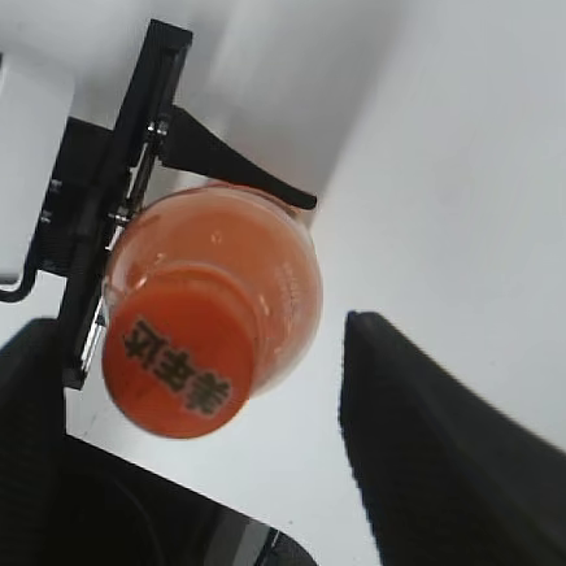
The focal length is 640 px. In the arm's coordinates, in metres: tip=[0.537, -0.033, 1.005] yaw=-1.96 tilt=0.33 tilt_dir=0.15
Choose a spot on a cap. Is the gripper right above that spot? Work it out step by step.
Cap: at (183, 356)
Going straight down, the gripper lands at: (204, 364)
Error right in the image ~ -0.003 m
Error up in the image ~ 0.003 m
Image right, in the arm's axes = (cos(yaw), sin(yaw)) = (cos(-1.96), sin(-1.96)) = (-0.379, -0.925)
Image up, in the arm's axes = (-sin(yaw), cos(yaw)) = (0.925, -0.379)
Move = error right * image right + error up * image up = -0.003 * (-0.379, -0.925) + 0.003 * (0.925, -0.379) = (0.004, 0.002) m
Target = tip + move = (0.537, -0.033) + (0.004, 0.002) = (0.541, -0.031) m
Distance to move = sqrt(0.004**2 + 0.002**2) = 0.004 m
Lined up (within 0.02 m)? 0.004 < 0.02, so yes
